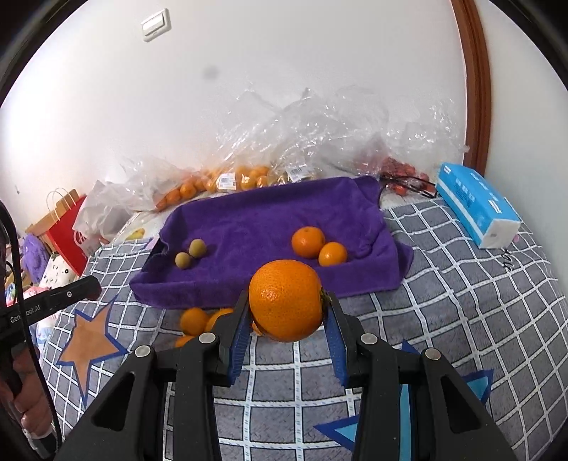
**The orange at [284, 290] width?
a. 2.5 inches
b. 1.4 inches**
b

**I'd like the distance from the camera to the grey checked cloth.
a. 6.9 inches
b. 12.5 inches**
a

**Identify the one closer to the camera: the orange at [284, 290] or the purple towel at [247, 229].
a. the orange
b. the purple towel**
a

